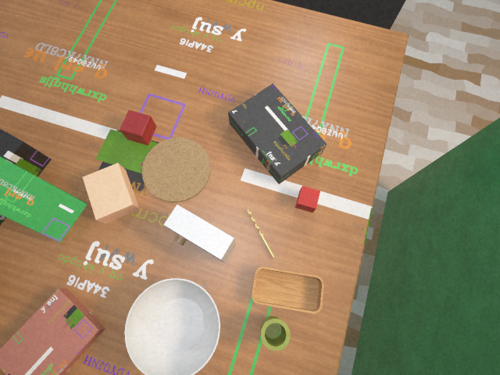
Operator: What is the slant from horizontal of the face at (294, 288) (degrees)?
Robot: ~0 degrees
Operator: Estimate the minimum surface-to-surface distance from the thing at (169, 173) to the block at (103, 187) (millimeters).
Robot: ~18 mm
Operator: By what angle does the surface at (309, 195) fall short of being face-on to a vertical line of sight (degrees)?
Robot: ~0 degrees
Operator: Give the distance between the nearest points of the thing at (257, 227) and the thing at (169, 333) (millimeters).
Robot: ~90 mm
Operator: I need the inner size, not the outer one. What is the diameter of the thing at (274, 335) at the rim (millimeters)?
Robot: ~22 mm
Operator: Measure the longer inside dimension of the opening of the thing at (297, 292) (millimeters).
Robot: ~77 mm
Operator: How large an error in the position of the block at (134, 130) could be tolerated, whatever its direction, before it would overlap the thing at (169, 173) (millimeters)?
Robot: ~9 mm
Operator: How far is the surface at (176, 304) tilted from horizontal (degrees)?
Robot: ~0 degrees
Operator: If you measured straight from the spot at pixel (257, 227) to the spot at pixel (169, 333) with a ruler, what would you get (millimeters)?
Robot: ~160 mm
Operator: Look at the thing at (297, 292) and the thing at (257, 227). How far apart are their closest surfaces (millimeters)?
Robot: ~13 mm
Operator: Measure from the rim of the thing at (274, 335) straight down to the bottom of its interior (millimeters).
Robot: ~40 mm
